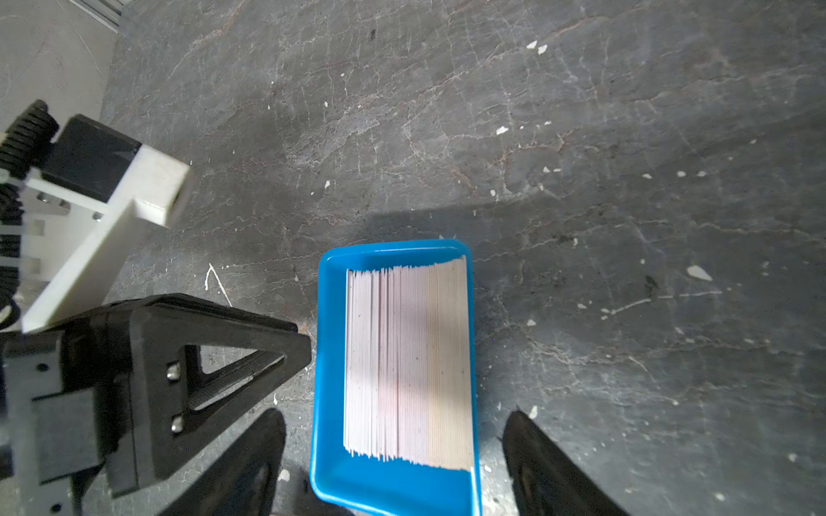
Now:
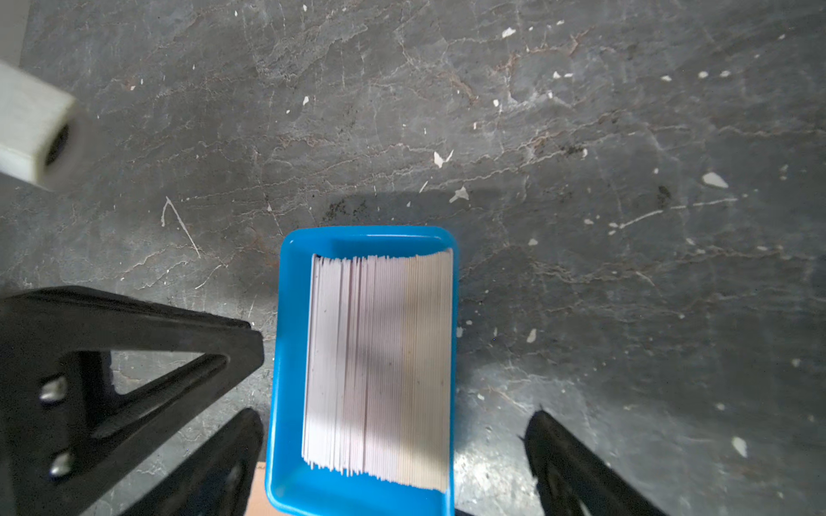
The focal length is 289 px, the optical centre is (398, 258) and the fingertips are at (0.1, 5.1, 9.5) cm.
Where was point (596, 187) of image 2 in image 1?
[587, 274]
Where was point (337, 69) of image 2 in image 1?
[354, 158]
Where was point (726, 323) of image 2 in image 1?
[720, 413]
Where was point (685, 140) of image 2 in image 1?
[668, 234]
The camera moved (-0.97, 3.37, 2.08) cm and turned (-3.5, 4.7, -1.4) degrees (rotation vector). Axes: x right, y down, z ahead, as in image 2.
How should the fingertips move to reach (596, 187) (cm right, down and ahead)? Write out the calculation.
In image 1: (587, 274)
Lens distortion: small, but non-square pixels can throw off triangulation
Depth by eye ≈ 14.5 cm
Right of the camera ≈ 10.0 cm
Down from the camera ≈ -3.3 cm
Offset = (right, down, depth) − fingertips = (10.0, -3.3, 14.5) − (0.1, 5.1, 9.5) = (9.9, -8.4, 5.0) cm
Between the fingers? no
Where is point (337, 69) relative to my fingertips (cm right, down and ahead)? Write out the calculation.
In image 1: (354, 158)
Lens distortion: small, but non-square pixels can throw off triangulation
Depth by eye ≈ 20.4 cm
Right of the camera ≈ -4.3 cm
Down from the camera ≈ -12.4 cm
Offset = (right, down, depth) − fingertips = (-4.3, -12.4, 20.4) − (0.1, 5.1, 9.5) = (-4.4, -17.5, 10.9) cm
Between the fingers? no
